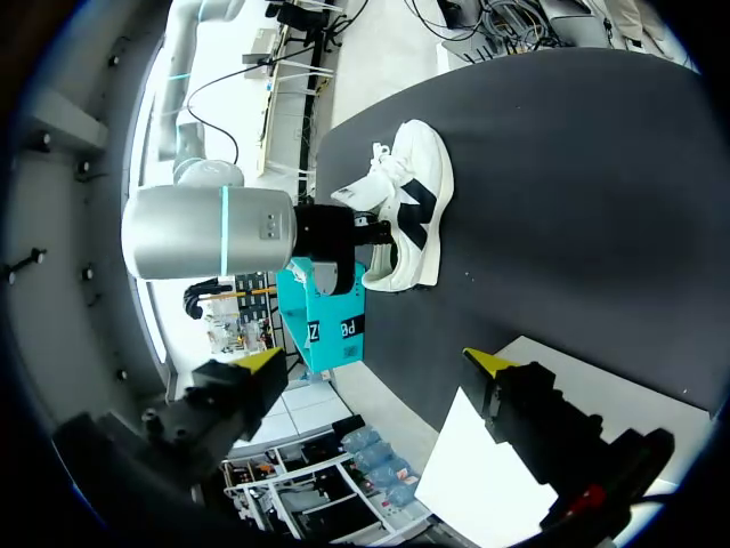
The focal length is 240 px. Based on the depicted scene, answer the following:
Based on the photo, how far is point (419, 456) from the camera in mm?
1689

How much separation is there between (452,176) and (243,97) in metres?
3.54

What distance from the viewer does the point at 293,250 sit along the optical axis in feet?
0.88

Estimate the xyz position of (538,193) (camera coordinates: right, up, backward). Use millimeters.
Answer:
(207, 92, -232)

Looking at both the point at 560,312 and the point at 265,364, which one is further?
the point at 560,312

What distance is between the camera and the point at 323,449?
7.466ft

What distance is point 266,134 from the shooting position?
2.25 m

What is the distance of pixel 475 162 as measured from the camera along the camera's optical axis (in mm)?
305

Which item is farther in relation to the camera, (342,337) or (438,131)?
(342,337)

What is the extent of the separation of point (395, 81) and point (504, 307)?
6.145 feet

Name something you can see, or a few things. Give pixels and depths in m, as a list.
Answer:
- shoe [413, 206]: 0.340 m

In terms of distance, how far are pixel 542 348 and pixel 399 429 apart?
2212mm

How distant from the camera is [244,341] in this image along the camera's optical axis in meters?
3.23

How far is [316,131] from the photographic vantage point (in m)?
2.81

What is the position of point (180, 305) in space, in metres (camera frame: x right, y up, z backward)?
(-2.766, -0.541, -2.664)

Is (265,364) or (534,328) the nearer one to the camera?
(265,364)

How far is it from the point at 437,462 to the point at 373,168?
428 millimetres

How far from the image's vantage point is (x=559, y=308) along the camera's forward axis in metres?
0.22
